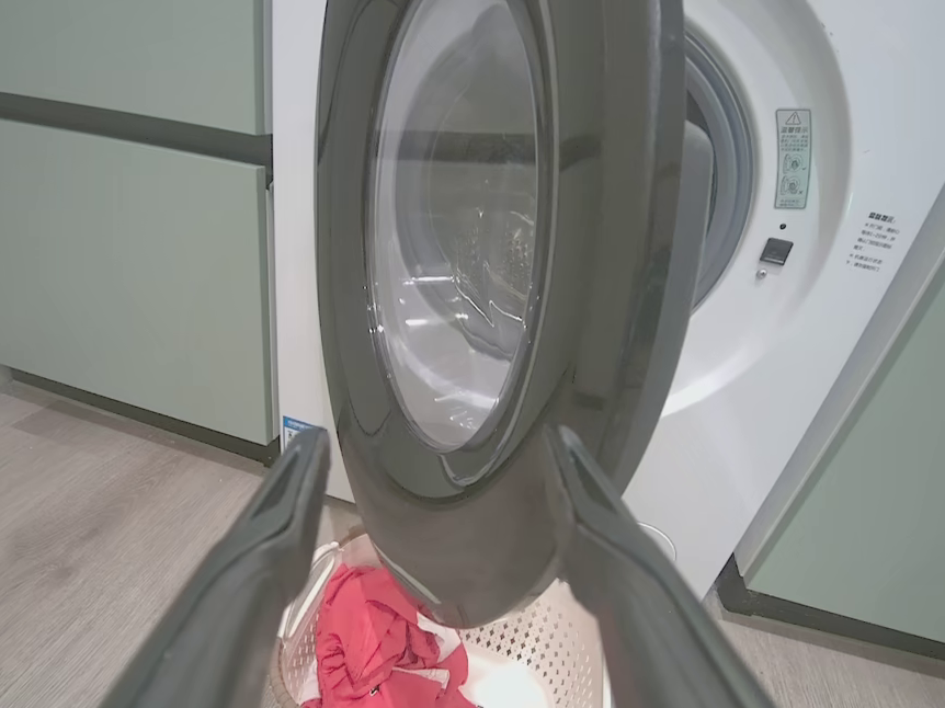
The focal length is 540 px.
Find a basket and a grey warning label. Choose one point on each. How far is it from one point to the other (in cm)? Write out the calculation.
Basket: pixel (544, 637), depth ≈ 59.2 cm
Grey warning label: pixel (792, 118), depth ≈ 43.9 cm
Difference across the image ≈ 53.2 cm
Depth difference = 59.2 − 43.9 = 15.3 cm
Straight-line distance = √(difference across the image² + depth difference²) = √(53.2² + 15.3²) = 55.4 cm
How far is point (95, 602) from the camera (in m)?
0.63
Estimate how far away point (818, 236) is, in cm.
47.2
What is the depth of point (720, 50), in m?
0.43
